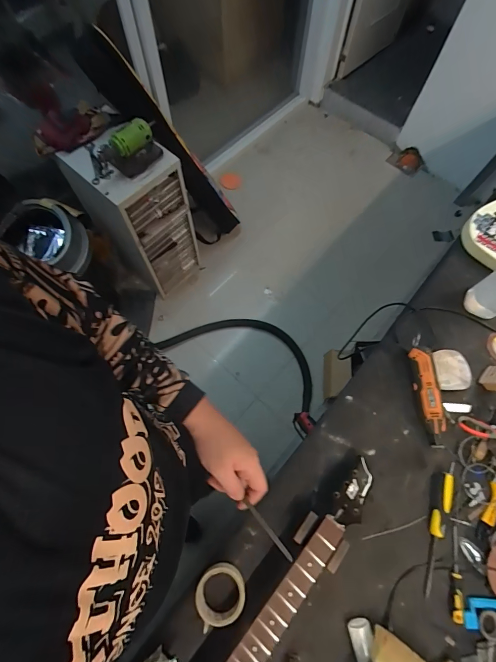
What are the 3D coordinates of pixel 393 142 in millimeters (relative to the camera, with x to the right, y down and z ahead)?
(990, -1283, 2267)

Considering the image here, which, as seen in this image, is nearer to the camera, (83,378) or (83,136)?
(83,378)

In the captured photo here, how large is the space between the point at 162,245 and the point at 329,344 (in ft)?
2.924

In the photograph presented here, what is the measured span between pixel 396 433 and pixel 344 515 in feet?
0.766

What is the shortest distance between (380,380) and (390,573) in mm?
404

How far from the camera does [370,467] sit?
76.2cm

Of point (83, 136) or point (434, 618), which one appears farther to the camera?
point (83, 136)

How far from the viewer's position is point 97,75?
1034mm

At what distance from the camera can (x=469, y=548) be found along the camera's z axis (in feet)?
2.298

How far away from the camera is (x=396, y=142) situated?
221.5cm

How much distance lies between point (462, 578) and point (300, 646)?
35.4 centimetres

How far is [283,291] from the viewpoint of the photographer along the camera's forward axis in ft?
5.901

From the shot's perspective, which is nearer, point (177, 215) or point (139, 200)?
point (139, 200)

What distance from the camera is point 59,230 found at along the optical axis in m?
1.249

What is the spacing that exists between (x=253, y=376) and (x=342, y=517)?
0.968 m

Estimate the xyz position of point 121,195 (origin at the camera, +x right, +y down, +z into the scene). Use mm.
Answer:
(-418, -448, 1102)

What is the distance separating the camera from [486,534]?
0.717 meters

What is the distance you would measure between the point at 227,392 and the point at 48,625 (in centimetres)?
134.3

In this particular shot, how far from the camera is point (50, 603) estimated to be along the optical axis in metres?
0.231

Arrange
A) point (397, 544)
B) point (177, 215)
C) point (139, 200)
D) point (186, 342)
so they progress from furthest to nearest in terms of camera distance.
1. point (186, 342)
2. point (177, 215)
3. point (139, 200)
4. point (397, 544)

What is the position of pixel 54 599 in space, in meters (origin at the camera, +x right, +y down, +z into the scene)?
(-0.136, 0.189, 0.235)

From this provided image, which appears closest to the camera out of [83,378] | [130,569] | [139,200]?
[83,378]

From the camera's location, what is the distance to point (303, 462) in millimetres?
767
